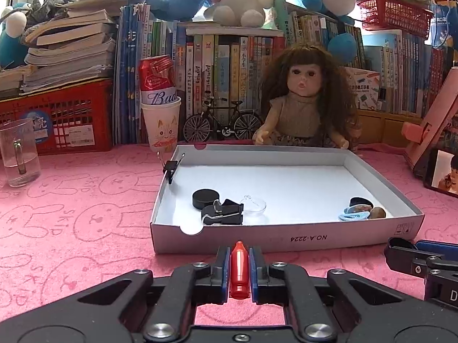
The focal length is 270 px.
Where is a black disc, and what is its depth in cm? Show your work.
Location: (205, 198)
Edges: (192, 199), (218, 199)
Apparent size = 218 - 192 = 26 px
True size ≈ 3.1 cm
Distance = focal length · true size / apparent size = 270 · 3.1 / 26 = 32.2 cm
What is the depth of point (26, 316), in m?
0.051
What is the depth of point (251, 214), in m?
0.312
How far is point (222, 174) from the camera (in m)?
0.411
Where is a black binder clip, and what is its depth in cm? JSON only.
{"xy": [223, 213], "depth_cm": 27.1}
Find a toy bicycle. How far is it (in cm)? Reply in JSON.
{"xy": [223, 122], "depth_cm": 56.8}
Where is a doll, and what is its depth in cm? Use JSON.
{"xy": [301, 104], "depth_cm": 48.3}
